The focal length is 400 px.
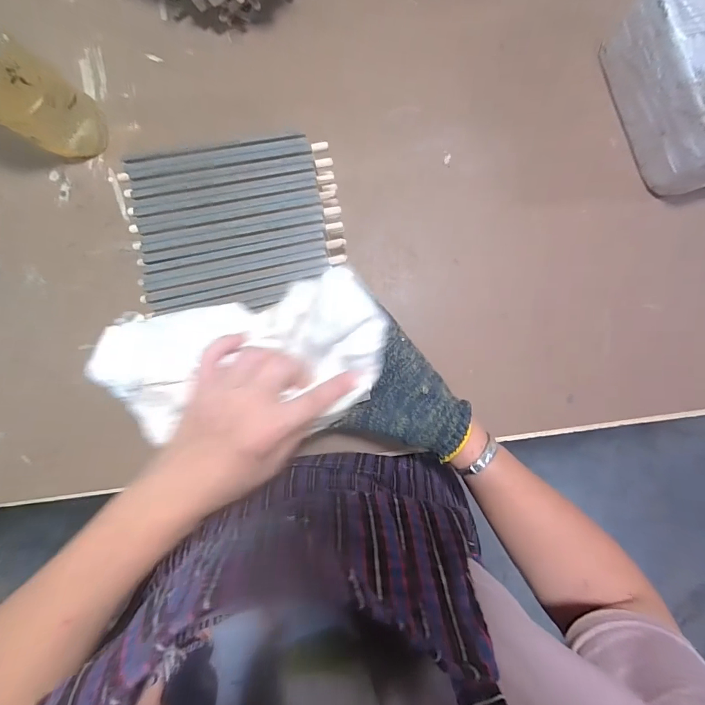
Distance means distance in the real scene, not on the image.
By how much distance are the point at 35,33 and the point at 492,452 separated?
65.8 cm

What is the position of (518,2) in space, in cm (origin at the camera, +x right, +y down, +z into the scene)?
(20.8, -43.4, 43.9)

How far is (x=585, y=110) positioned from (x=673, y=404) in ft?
1.864

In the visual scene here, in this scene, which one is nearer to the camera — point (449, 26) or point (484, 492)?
point (484, 492)

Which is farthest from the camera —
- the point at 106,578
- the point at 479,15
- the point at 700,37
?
the point at 479,15

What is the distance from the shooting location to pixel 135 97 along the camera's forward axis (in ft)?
1.517

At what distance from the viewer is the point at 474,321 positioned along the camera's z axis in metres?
0.450

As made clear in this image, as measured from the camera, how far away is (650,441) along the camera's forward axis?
1609 mm

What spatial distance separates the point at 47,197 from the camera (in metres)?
0.462

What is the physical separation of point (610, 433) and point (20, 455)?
1.519 metres

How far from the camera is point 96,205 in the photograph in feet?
1.523

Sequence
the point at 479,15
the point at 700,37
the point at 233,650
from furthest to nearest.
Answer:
the point at 479,15 > the point at 700,37 > the point at 233,650

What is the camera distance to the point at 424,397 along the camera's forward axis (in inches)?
13.62

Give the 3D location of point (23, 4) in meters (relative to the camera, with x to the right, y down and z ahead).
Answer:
(-0.360, -0.391, 0.462)

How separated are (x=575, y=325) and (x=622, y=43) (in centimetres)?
32.6

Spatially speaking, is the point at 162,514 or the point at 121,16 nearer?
the point at 162,514

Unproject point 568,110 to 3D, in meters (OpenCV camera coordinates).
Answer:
(0.277, -0.309, 0.452)

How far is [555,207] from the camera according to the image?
427 millimetres

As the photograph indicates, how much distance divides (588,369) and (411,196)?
0.297 metres

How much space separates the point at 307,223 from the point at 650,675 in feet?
1.252

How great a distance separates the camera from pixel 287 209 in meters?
0.347

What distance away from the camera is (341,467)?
15.87 inches

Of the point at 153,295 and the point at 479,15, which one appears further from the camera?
the point at 479,15
